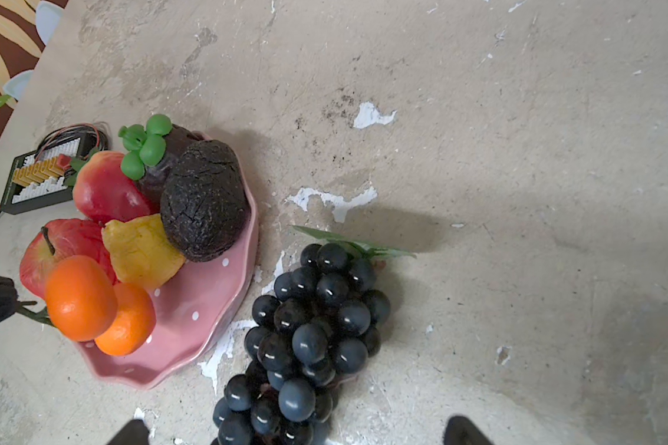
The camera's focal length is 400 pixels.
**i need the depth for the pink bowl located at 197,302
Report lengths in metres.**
Close to 0.30 metres.

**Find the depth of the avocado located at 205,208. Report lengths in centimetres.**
26 centimetres, roughly.

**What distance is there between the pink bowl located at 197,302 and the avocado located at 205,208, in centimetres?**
That's roughly 8 centimetres.

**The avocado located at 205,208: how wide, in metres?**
I'd put it at 0.06 metres.

